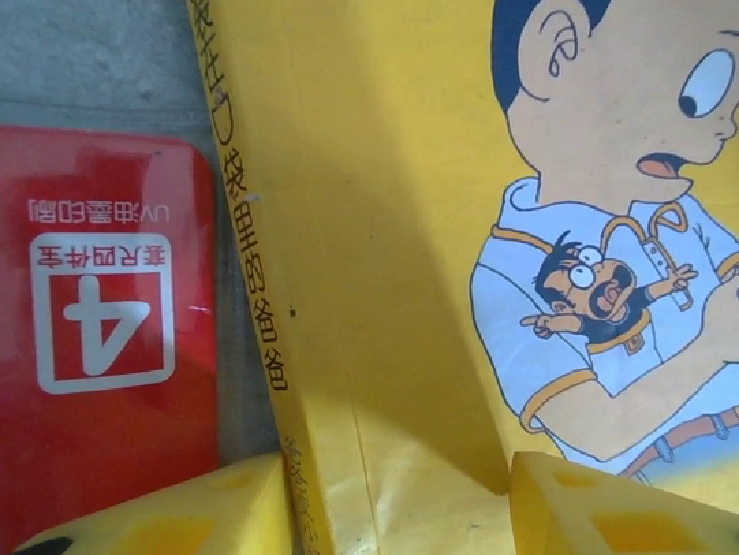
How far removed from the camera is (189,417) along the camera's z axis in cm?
8.6

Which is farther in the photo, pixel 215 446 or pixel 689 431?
pixel 689 431

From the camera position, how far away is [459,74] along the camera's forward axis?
91 millimetres

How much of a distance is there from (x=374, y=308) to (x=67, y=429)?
0.048 metres

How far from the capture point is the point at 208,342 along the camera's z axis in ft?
0.282

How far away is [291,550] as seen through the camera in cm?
9.0

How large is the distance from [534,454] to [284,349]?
0.043 metres

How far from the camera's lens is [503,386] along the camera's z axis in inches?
3.82

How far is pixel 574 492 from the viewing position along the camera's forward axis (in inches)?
2.83

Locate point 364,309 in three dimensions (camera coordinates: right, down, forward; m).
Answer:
(-0.001, 0.005, 0.085)

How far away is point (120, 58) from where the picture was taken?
82mm

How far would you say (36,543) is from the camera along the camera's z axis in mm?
65

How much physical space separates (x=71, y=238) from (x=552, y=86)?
0.281 feet

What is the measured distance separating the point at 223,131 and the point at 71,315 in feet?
0.112

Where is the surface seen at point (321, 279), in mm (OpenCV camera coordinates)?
(-7, 0, 83)

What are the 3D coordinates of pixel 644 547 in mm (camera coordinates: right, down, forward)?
(35, 34, 66)

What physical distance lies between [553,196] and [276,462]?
6.9 centimetres

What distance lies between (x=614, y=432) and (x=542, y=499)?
0.136 feet

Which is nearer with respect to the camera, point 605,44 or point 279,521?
point 279,521

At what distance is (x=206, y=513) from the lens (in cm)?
7.1
